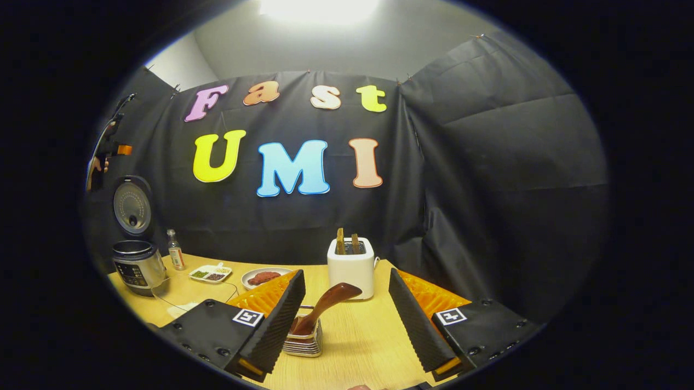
depth diff the plate at (x=247, y=277) - the wooden spoon at (x=324, y=308) (cm)	30.7
distance from camera to pixel (x=435, y=244) (cm)	71.5
estimated depth of the divided dish at (x=210, y=273) (cm)	45.5
